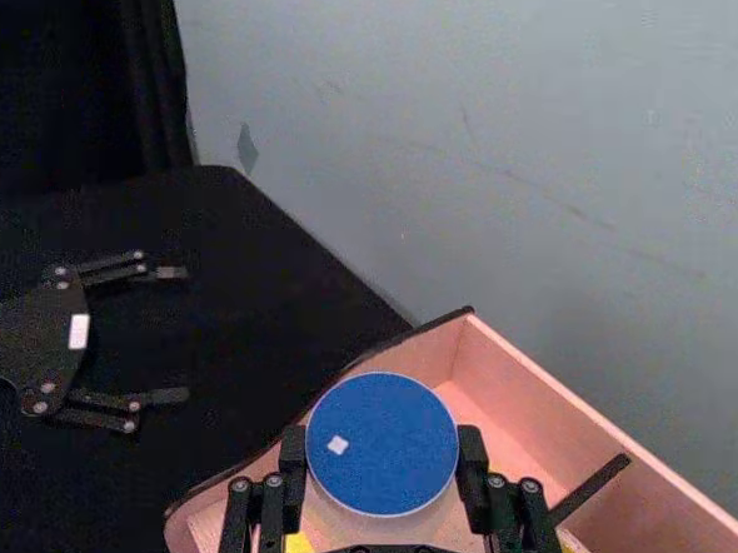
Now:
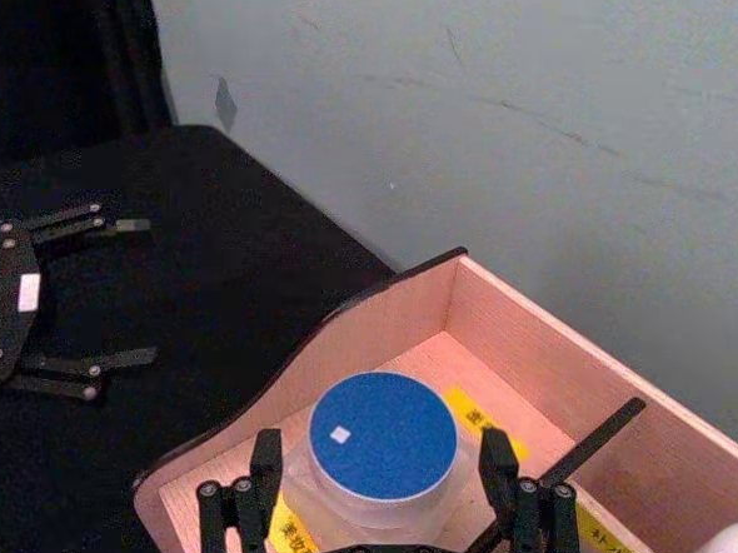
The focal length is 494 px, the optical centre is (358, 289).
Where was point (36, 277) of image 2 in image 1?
[86, 317]
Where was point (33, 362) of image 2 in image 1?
[78, 396]
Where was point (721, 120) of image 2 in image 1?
[700, 208]
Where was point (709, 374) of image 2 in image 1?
[693, 432]
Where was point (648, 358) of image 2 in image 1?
[638, 414]
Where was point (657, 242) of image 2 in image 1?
[646, 308]
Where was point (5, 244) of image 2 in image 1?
[59, 286]
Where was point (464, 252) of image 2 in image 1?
[471, 310]
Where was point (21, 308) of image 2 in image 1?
[72, 346]
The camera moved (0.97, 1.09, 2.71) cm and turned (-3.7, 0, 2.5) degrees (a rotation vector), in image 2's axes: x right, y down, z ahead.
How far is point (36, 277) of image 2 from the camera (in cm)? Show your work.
Same point in image 1: (86, 317)
Lens distortion: small
Corrected for the turn = (86, 317) rotated by (3.7, 0, -2.5) degrees = (87, 297)
Shift in x = 87 - 36 = 51 px
Pixels from centre = 87 - 358 = -271 px
Depth = (focal length * move right - pixels from centre * move ahead) / shift = (494 * 0.97 - (-271) * 2.71) / 51 = (479.18 - (-734.41)) / 51 = 1213.59 / 51 = 23.8 cm
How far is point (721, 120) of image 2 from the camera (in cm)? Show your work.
Same point in image 1: (700, 208)
Lens distortion: small
Corrected for the turn = (700, 208) rotated by (3.7, 0, -2.5) degrees = (700, 160)
Shift in y = 160 - 120 = 40 px
Pixels from centre = 160 - 289 = -129 px
Depth = (focal length * move down - pixels from centre * move ahead) / shift = (494 * 1.09 - (-129) * 2.71) / 40 = (538.46 - (-349.59)) / 40 = 888.05 / 40 = 22.2 cm
